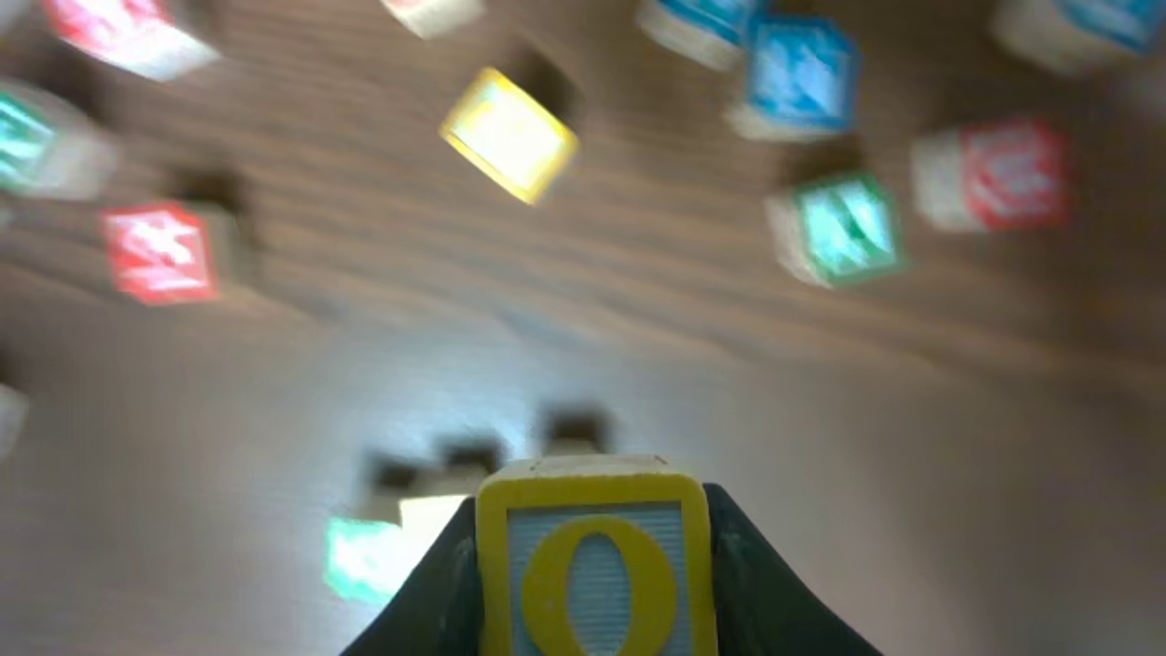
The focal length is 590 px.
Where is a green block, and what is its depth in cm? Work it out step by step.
Location: (851, 246)
Endpoints: (804, 241), (894, 215)
Size in the image = √((894 - 804)² + (241 - 215)²) = 94 px
Real size ≈ 3.3 cm
Distance from the camera = focal length × real size / size in the image = 590 × 3.3 / 94 = 20.7 cm
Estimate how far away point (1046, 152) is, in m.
0.204
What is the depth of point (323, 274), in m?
0.241
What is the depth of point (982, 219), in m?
0.209
